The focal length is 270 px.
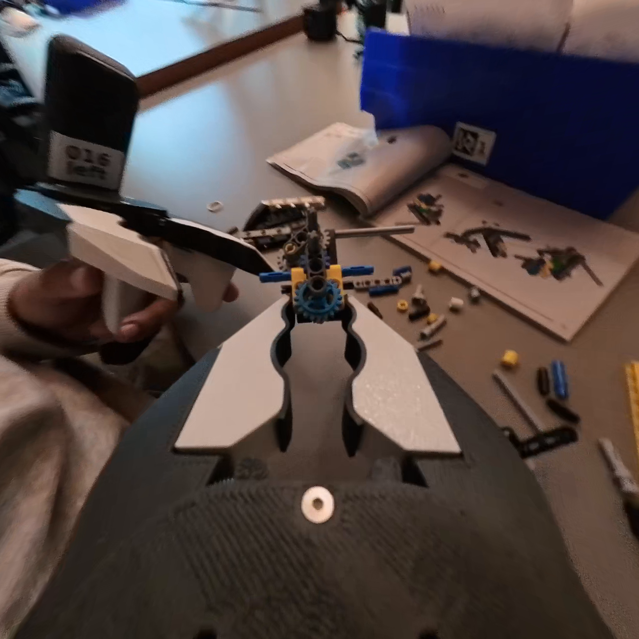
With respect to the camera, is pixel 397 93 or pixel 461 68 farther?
pixel 397 93

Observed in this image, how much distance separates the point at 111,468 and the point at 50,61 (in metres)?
0.227

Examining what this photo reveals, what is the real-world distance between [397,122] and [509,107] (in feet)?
0.407

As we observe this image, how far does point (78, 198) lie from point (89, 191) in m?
0.028

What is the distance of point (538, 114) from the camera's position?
210 mm

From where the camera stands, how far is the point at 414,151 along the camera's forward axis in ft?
0.882

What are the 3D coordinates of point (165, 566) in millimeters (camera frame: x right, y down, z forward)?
(-24, 39, 42)

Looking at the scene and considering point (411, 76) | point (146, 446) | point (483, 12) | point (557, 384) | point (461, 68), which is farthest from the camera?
point (411, 76)

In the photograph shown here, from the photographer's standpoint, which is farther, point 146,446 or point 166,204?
point 166,204

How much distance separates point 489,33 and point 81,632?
13.81 inches

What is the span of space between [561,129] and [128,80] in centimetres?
31.0

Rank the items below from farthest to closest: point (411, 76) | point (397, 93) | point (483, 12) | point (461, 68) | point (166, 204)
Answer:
point (166, 204)
point (397, 93)
point (411, 76)
point (461, 68)
point (483, 12)

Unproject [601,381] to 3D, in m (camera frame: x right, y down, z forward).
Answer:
(0.173, 0.038, 0.165)

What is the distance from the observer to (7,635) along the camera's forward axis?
0.361 feet

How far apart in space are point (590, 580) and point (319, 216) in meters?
0.305

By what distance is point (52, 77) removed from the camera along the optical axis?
15.4 cm

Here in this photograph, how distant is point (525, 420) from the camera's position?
0.524ft

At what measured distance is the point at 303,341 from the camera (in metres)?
0.208

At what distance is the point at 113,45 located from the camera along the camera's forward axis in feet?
2.399

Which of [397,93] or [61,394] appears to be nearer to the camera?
[61,394]

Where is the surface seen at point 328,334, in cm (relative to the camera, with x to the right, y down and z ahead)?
(0.7, 1.2, 20.8)

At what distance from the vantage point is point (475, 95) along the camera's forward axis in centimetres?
23.5

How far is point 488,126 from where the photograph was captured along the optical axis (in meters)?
0.243
